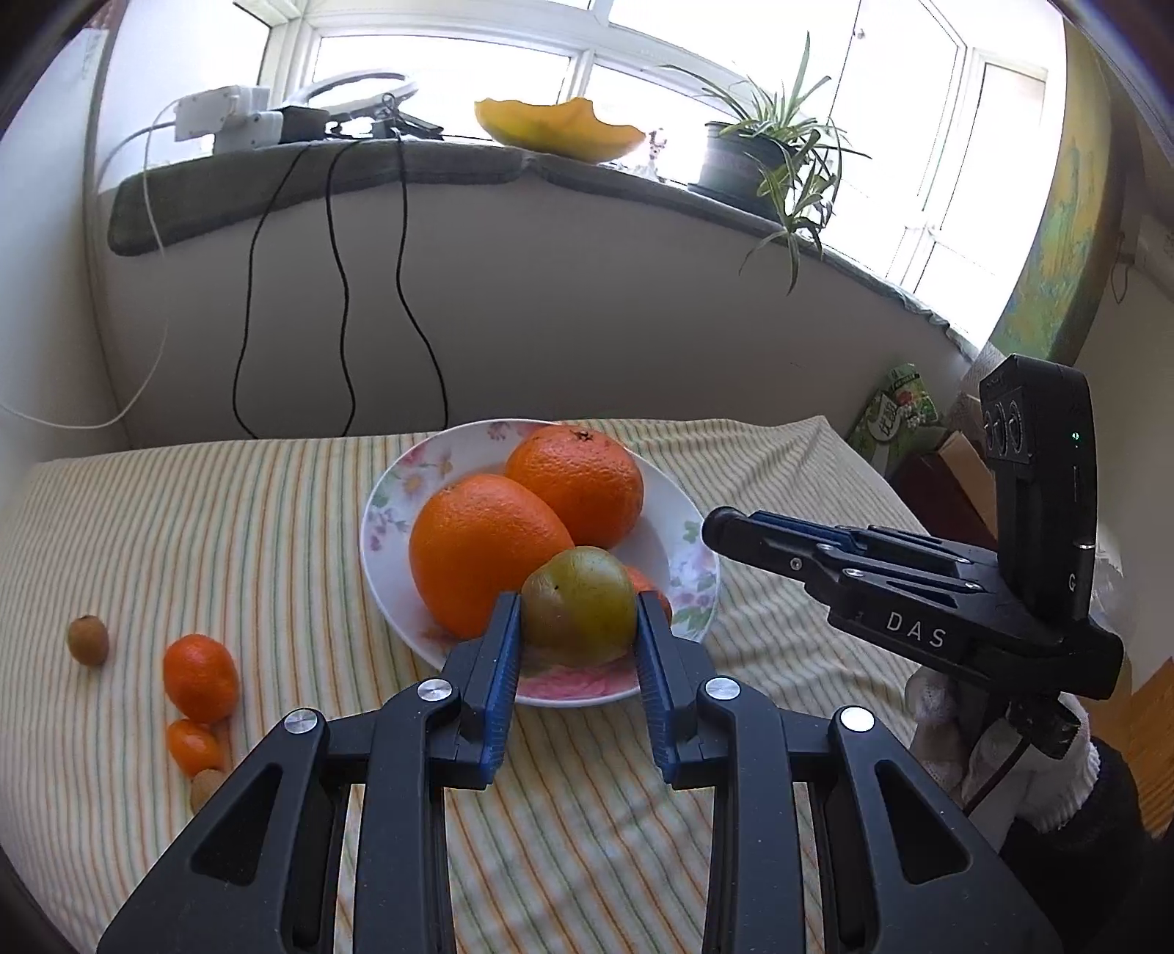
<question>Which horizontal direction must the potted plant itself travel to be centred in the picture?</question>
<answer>left</answer>
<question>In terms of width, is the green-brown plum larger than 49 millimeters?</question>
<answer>No</answer>
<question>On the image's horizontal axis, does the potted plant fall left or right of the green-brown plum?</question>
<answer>right</answer>
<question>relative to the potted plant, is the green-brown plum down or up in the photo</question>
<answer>down</answer>
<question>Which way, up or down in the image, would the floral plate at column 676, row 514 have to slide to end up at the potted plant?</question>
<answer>up</answer>
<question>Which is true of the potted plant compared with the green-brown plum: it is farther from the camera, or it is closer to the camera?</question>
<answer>farther</answer>
